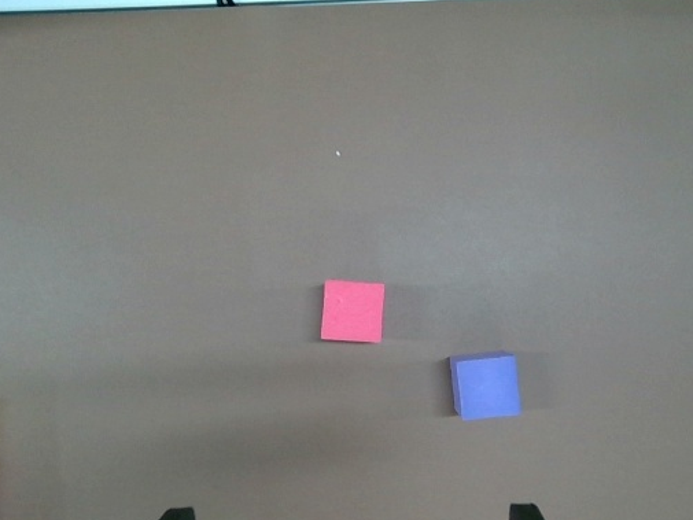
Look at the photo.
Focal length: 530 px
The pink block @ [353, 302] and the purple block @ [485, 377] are 15 centimeters apart.
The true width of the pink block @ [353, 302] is 6 centimeters.
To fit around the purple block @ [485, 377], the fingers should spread 6 centimeters.
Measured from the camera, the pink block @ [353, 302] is 53 centimeters away.
